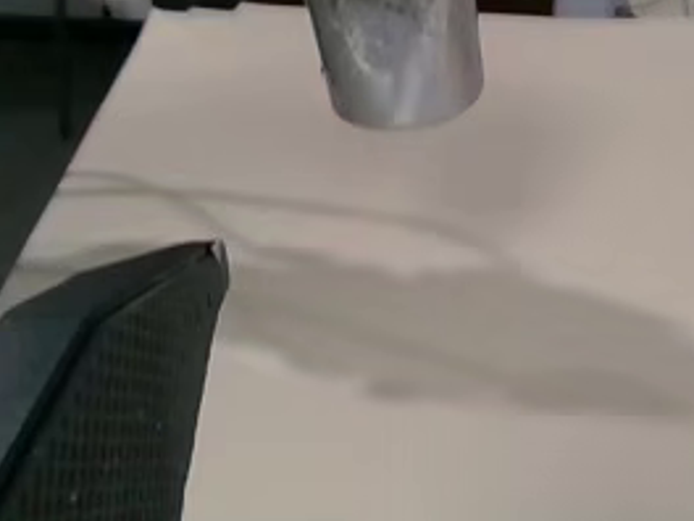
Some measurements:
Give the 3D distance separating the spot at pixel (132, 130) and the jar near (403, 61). Close to 23.7 centimeters.
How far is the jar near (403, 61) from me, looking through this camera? 32.0 centimeters, roughly.
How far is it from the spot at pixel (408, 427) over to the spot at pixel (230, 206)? I'd say 15.7 centimeters.
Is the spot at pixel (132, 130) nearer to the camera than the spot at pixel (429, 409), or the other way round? The spot at pixel (429, 409) is nearer the lens.
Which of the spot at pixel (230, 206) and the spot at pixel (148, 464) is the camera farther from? Looks like the spot at pixel (230, 206).
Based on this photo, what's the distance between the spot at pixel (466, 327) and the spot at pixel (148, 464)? My estimate is 31.3 centimeters.
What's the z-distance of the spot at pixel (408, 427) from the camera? It's 34.8 centimeters away.
